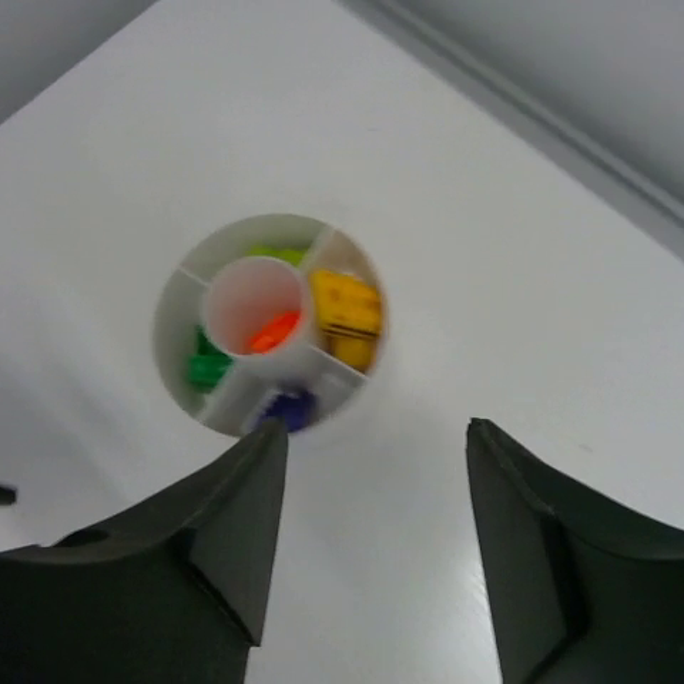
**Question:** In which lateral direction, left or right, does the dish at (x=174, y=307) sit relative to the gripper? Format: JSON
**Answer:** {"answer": "left"}

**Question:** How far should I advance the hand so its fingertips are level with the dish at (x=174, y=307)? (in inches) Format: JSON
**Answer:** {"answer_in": 7.2}

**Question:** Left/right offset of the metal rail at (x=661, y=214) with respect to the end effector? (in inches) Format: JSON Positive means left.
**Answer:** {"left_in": -8.8}

